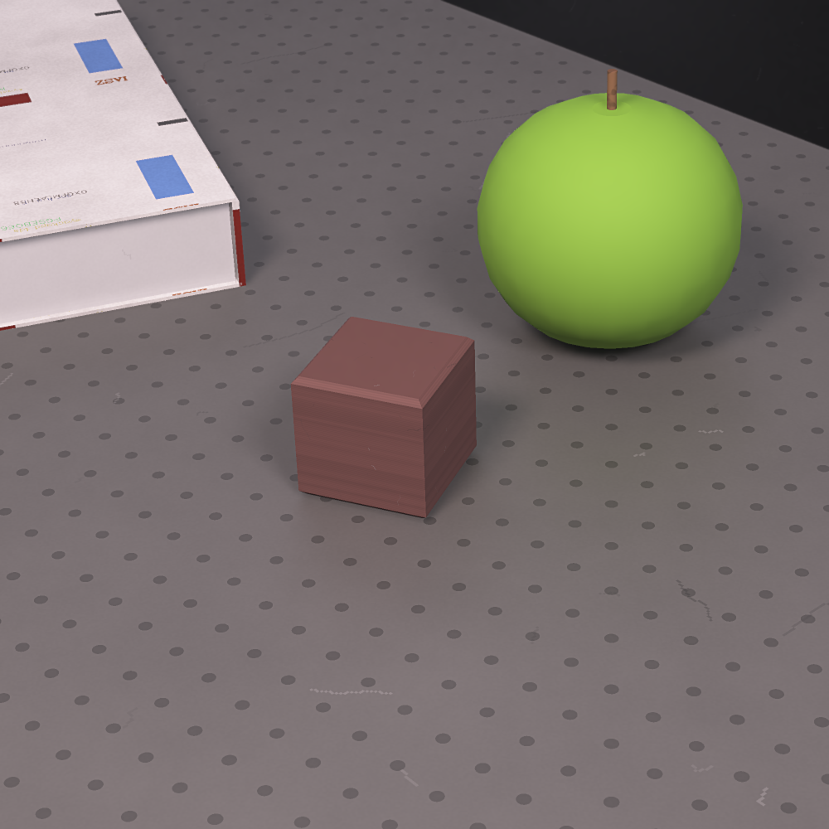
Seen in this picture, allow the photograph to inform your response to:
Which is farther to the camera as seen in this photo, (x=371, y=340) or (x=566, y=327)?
(x=566, y=327)

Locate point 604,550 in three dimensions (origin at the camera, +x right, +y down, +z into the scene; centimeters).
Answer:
(4.3, 3.1, 46.0)

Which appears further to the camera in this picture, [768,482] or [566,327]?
[566,327]

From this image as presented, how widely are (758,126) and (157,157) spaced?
19.9 centimetres

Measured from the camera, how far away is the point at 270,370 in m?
0.533

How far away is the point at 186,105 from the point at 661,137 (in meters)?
0.229

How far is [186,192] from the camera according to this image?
0.562m

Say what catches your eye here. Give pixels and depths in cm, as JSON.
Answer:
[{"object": "block", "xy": [385, 415], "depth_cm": 46.0}]

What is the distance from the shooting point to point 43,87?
63.0 centimetres

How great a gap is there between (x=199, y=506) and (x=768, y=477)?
0.136m

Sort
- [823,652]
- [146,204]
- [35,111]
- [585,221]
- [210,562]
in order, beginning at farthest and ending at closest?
1. [35,111]
2. [146,204]
3. [585,221]
4. [210,562]
5. [823,652]

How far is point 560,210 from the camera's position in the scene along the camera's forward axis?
0.499m

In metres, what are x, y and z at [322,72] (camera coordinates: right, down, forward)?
(-0.032, -0.119, 0.704)

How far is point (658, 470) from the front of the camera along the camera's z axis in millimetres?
487

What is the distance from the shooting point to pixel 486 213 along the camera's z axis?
0.519 metres

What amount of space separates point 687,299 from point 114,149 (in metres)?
0.181

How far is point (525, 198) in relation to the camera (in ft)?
1.657

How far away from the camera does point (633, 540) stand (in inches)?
18.23
